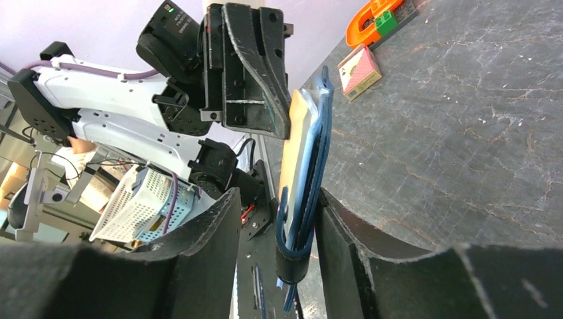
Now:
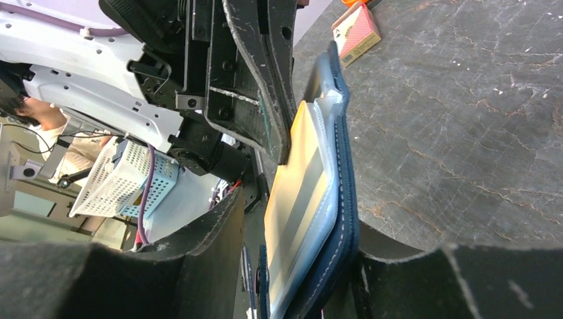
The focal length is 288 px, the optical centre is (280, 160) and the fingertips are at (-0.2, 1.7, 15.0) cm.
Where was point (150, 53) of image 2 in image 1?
[172, 85]
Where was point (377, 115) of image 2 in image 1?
[379, 143]
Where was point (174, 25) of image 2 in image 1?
[193, 61]
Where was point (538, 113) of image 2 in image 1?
[515, 138]
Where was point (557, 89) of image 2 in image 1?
[529, 118]
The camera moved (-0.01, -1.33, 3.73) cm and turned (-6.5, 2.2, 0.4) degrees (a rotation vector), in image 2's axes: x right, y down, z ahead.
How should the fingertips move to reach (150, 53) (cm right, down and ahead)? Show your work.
Match in image 1: (172, 85)
Lens distortion: small
Without the rotation = (172, 85) rotated by (6.5, -2.2, -0.4) degrees = (154, 48)
Disparity in y = 48 − 53 = -5 px, too small to triangulate
Estimated depth ≈ 26.7 cm
Right of the camera = (x − centre x) × depth / focal length = (150 − 280) × 26.7 / 288 = -12.1 cm
Down from the camera = (y − centre y) × depth / focal length = (53 − 160) × 26.7 / 288 = -9.9 cm
From the fingertips = (right, down, depth) − fingertips = (-12.1, -9.9, 26.7) − (-0.2, 1.7, 15.0) = (-11.9, -11.6, 11.7) cm
Between the fingers? no
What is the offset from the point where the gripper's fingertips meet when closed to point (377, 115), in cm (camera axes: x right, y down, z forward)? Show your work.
Match in image 1: (379, 143)
Lens distortion: small
Without the rotation = (379, 143) rotated by (6.5, -2.2, -0.4) degrees = (368, 110)
Disparity in x = 368 − 377 = -9 px, too small to triangulate
Estimated depth ≈ 35.2 cm
Right of the camera = (x − centre x) × depth / focal length = (377 − 280) × 35.2 / 288 = 11.9 cm
Down from the camera = (y − centre y) × depth / focal length = (115 − 160) × 35.2 / 288 = -5.5 cm
From the fingertips = (right, down, depth) − fingertips = (11.9, -5.5, 35.2) − (-0.2, 1.7, 15.0) = (12.1, -7.2, 20.2) cm
Between the fingers? no
